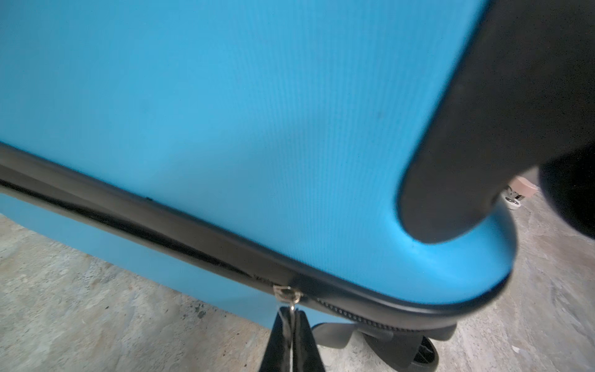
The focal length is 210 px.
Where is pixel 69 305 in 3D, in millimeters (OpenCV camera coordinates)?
(-178, 82, 169)

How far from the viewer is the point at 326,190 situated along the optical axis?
0.053 metres

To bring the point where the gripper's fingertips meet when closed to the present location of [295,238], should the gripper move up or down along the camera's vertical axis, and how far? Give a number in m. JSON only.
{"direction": "up", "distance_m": 0.038}

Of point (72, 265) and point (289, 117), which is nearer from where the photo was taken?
point (289, 117)

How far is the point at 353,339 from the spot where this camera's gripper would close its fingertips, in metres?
0.123

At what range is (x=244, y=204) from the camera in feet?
0.211

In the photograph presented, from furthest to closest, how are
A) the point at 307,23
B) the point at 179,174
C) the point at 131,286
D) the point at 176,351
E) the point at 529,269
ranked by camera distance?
the point at 529,269 → the point at 131,286 → the point at 176,351 → the point at 179,174 → the point at 307,23

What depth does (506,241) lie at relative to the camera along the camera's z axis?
0.072 m

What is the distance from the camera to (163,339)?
0.163 meters

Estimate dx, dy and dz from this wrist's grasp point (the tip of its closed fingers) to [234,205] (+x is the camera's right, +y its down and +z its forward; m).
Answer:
(-0.016, -0.049, -0.029)

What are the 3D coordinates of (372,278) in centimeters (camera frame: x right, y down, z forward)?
(2.9, 2.6, 7.2)

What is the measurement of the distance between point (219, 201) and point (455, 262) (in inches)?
3.00

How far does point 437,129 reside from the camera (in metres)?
0.043

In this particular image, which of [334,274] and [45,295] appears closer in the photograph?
[334,274]

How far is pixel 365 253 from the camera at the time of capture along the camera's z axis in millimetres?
66

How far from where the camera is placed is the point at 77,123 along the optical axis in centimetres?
6.0

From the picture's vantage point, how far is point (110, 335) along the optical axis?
16.0 centimetres

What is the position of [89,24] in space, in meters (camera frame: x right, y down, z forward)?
(-0.043, -0.035, 0.045)

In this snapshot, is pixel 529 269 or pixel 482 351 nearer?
pixel 482 351

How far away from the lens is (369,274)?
72 millimetres

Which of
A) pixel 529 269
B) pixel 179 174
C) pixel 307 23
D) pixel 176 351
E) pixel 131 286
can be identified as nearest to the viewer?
pixel 307 23

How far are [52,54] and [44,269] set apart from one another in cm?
22.6

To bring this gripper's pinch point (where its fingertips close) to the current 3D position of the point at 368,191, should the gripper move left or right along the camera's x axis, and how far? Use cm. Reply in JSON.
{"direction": "right", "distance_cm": 2.1}

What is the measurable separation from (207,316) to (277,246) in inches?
5.69

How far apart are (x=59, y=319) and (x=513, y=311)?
0.428 metres

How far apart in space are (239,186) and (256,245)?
2.5 cm

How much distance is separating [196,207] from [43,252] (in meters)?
0.237
